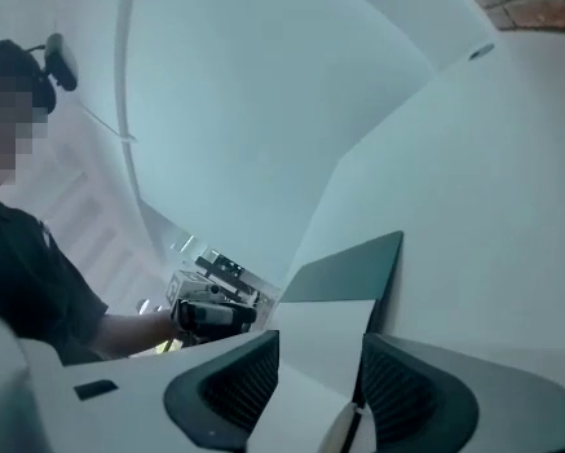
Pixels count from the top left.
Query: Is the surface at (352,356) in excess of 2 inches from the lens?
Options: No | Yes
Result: Yes
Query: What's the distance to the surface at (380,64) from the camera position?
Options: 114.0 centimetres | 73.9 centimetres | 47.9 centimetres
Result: 47.9 centimetres
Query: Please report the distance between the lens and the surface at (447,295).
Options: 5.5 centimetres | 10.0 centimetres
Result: 10.0 centimetres
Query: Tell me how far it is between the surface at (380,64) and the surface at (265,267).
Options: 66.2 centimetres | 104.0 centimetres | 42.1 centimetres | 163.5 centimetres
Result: 163.5 centimetres
